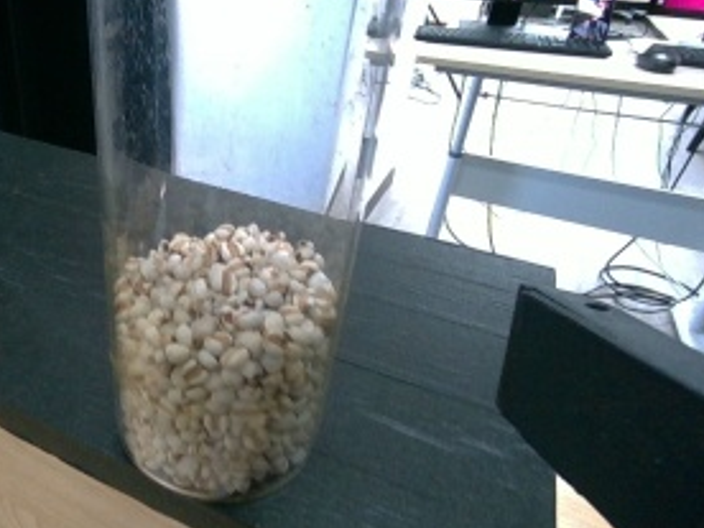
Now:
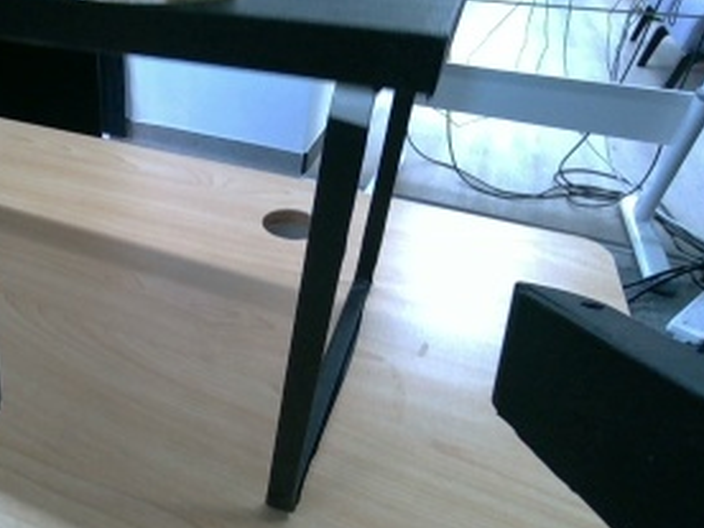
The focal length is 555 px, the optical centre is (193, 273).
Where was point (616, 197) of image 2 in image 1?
[668, 302]
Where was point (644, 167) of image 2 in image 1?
[699, 272]
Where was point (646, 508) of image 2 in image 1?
on the gripper
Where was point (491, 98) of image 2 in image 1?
[533, 196]
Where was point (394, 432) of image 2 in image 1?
out of view
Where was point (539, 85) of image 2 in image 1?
[584, 186]
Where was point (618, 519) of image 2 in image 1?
on the gripper
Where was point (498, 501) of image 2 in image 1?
out of view
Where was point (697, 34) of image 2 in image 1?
out of view
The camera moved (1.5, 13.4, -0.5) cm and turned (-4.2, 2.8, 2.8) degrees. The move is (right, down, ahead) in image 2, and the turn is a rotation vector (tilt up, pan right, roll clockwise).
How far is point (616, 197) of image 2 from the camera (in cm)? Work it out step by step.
In image 1: (668, 302)
Lens distortion: small
Without the rotation = (668, 302) rotated by (4.2, -2.8, -2.8) degrees = (623, 239)
Disparity in y = 239 − 197 = 42 px
Pixels from centre = 239 − 273 = -34 px
Depth = (focal length × move down − pixels from centre × move ahead) / disparity = (555 × 13.4 − (-34) × (-0.5)) / 42 = (7437 − 17) / 42 = 7420 / 42 = 176.7 cm
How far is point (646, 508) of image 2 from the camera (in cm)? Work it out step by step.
In image 1: it moves with the camera, so can't triangulate
Depth ≈ 6.9 cm
